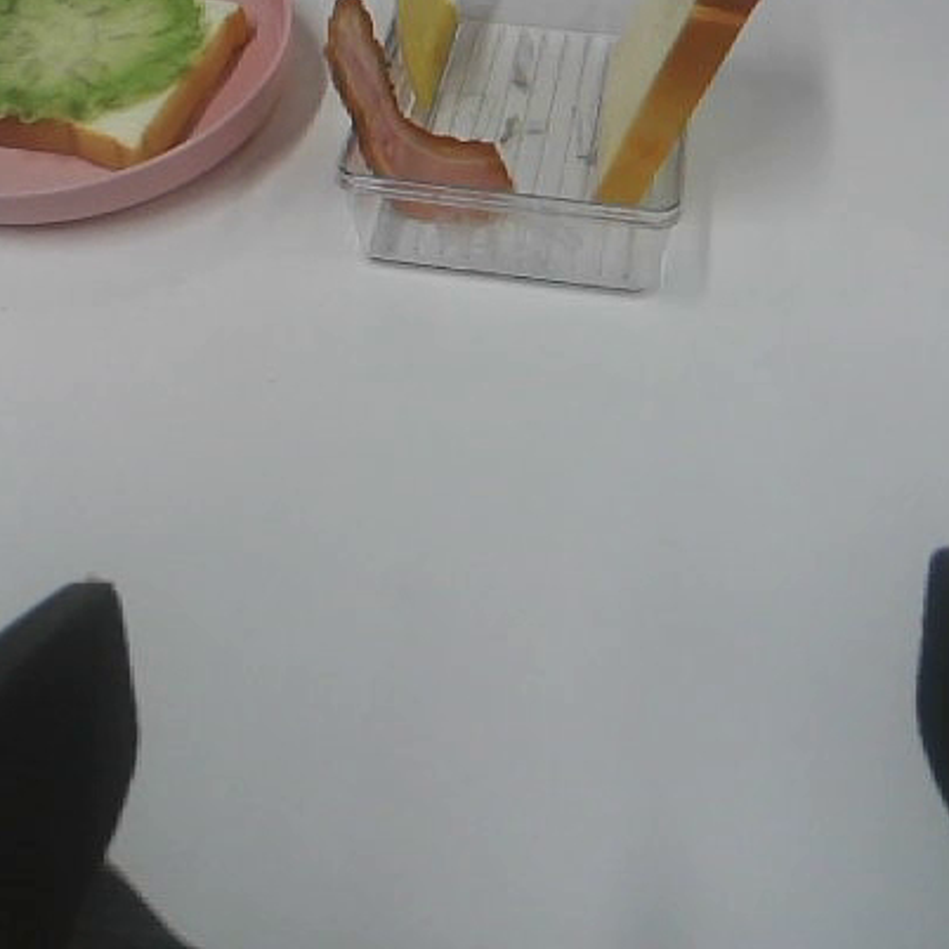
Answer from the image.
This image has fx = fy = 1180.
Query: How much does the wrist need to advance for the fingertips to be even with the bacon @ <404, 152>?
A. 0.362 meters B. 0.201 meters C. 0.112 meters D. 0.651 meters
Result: A
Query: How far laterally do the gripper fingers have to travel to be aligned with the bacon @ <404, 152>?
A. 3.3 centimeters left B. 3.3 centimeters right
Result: A
